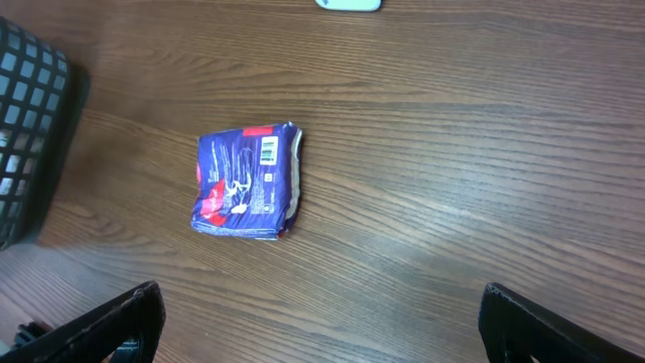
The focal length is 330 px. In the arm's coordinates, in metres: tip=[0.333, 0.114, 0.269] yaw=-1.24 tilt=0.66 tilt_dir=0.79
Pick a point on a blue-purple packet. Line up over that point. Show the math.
Blue-purple packet: at (247, 156)
Spot straight below the gripper: (403, 249)
Offset right in the picture ≈ -0.162 m
Offset up in the picture ≈ 0.101 m
Picture right, in the arm's axes = (cos(yaw), sin(yaw)) = (cos(-1.24), sin(-1.24)) = (0.325, -0.946)
Picture up, in the arm's axes = (-sin(yaw), cos(yaw)) = (0.946, 0.325)
Move = offset right · picture right + offset up · picture up = -0.162 · (0.325, -0.946) + 0.101 · (0.946, 0.325) = (0.043, 0.186) m
Target = tip + move = (0.333, 0.114) + (0.043, 0.186) = (0.376, 0.300) m
Distance to move = √(0.043² + 0.186²) = 0.191 m
Lined up already (within 0.02 m)? 0.191 ≥ 0.02, so no
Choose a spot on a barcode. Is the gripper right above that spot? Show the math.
Barcode: at (269, 141)
Spot straight below the gripper: (403, 249)
Offset right in the picture ≈ -0.136 m
Offset up in the picture ≈ 0.118 m
Picture right, in the arm's axes = (cos(yaw), sin(yaw)) = (cos(-1.24), sin(-1.24)) = (0.325, -0.946)
Picture up, in the arm's axes = (-sin(yaw), cos(yaw)) = (0.946, 0.325)
Move = offset right · picture right + offset up · picture up = -0.136 · (0.325, -0.946) + 0.118 · (0.946, 0.325) = (0.067, 0.167) m
Target = tip + move = (0.333, 0.114) + (0.067, 0.167) = (0.400, 0.281) m
Distance to move = √(0.067² + 0.167²) = 0.180 m
Lined up (within 0.02 m)? 0.180 ≥ 0.02, so no
